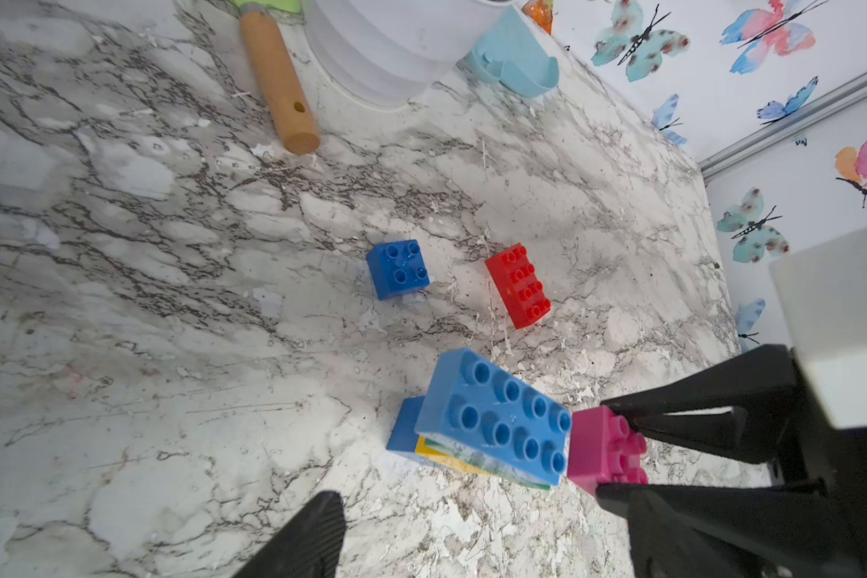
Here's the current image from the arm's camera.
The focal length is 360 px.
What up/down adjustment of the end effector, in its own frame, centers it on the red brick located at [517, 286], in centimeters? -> Down: 4 cm.
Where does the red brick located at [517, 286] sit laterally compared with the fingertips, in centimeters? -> Right: 3 cm.
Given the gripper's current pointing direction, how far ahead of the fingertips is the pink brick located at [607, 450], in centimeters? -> 4 cm.
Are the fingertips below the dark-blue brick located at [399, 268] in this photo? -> Yes.
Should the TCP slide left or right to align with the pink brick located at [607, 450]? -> Right.
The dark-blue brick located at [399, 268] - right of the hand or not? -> No.
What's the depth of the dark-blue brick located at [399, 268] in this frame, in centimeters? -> 24 cm.
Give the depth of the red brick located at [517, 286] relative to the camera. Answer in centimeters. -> 31 cm.
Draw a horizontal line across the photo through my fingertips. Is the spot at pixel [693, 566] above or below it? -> Below.
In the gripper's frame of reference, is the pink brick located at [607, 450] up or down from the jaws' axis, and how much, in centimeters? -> Down: 2 cm.
